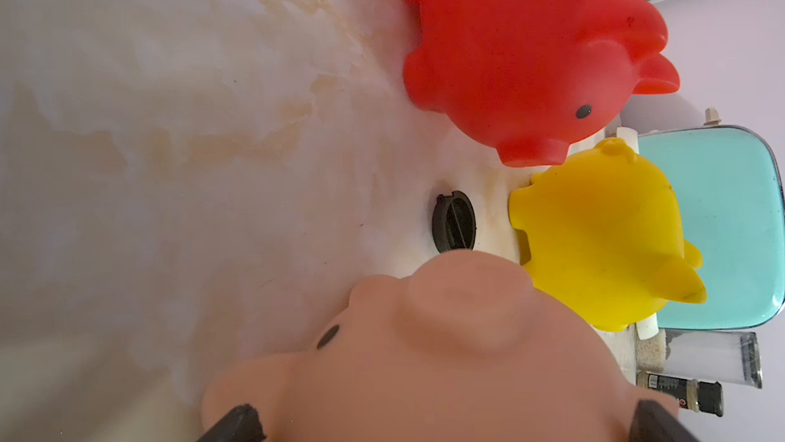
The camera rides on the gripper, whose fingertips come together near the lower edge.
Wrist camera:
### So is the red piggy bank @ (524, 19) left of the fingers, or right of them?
right

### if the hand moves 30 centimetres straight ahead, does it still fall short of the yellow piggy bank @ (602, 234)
No

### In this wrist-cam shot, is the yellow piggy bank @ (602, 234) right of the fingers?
Yes

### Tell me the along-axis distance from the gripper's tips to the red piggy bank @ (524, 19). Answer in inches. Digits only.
4.5

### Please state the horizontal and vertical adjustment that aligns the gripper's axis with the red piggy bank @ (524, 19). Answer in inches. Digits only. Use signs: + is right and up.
[1.3, 2.7]

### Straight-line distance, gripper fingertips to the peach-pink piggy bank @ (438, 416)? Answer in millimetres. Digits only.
12

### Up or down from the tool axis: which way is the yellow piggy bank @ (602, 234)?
down

